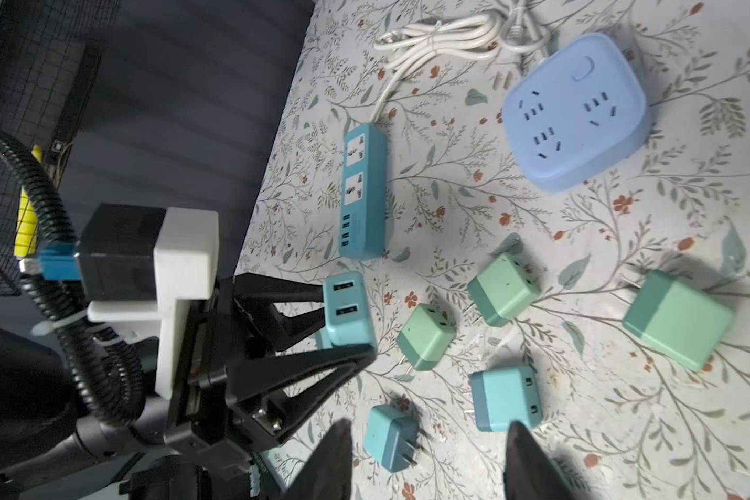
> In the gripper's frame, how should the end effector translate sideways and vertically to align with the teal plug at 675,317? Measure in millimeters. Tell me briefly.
The gripper should go 148 millimeters right and 45 millimeters down.
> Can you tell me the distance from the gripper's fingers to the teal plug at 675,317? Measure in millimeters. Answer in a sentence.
The Euclidean distance from the gripper fingertips to the teal plug at 675,317 is 185 millimeters.
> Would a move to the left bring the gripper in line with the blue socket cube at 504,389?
no
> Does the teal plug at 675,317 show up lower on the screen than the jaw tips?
No.
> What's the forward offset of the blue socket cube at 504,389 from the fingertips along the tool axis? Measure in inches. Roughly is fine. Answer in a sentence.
The blue socket cube at 504,389 lies ahead of the gripper tips, along the gripper axis, by 5 inches.
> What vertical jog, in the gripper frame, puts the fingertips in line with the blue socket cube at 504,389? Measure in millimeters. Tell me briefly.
Shift 128 millimeters down.
